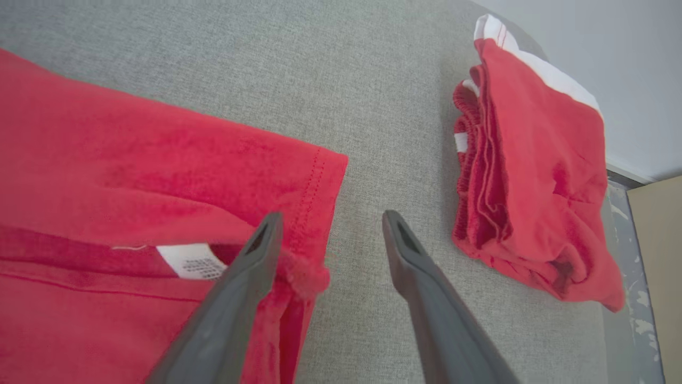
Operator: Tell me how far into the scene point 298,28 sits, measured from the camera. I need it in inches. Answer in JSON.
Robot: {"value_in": 7.4}
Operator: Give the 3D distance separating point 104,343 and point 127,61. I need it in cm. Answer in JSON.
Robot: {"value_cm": 14.8}
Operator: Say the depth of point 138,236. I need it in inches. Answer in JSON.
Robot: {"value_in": 4.7}
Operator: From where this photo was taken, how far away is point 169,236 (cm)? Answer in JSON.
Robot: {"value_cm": 11.9}
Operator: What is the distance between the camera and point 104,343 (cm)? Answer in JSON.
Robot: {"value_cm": 10.9}
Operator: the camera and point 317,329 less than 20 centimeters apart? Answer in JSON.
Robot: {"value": true}
